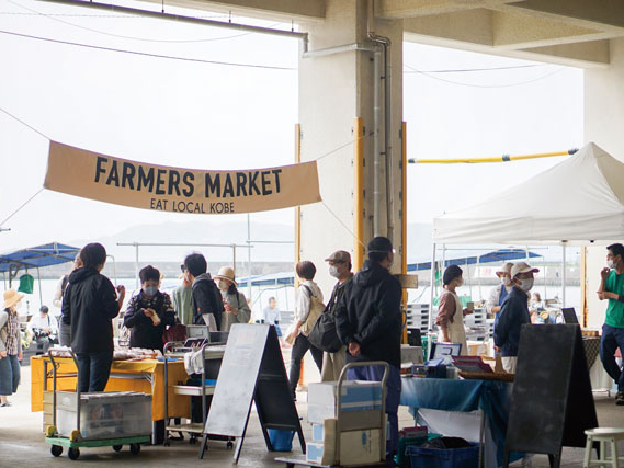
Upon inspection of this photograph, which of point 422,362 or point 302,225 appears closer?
point 422,362

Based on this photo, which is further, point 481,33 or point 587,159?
point 481,33

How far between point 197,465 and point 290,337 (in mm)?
2869

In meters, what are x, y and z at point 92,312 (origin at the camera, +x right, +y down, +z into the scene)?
(-1.84, 0.66, 9.25)

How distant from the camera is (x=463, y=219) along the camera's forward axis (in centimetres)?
1220

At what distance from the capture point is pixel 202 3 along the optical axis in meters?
12.5

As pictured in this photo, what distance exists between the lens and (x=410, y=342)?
13.3m

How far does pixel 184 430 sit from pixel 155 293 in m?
1.50

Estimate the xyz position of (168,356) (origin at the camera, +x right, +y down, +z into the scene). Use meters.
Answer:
(-1.25, 1.07, 9.57)

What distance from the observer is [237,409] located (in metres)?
8.49

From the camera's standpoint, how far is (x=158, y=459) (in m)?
8.73

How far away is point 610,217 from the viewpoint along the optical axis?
1124 cm

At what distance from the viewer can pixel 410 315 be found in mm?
22038

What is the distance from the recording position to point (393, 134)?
13.5 m

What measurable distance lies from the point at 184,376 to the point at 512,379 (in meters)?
3.08

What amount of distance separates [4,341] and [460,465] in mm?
7163

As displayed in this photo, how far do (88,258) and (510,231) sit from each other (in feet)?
15.5

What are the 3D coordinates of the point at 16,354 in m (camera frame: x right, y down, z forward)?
(-3.56, 1.45, 13.28)

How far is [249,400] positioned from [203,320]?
2.44 metres

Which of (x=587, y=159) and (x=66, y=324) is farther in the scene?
(x=587, y=159)

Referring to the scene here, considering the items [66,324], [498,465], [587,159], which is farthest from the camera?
[587,159]

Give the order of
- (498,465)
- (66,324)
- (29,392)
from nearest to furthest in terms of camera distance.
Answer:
(498,465) → (66,324) → (29,392)

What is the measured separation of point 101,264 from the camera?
9.42 meters
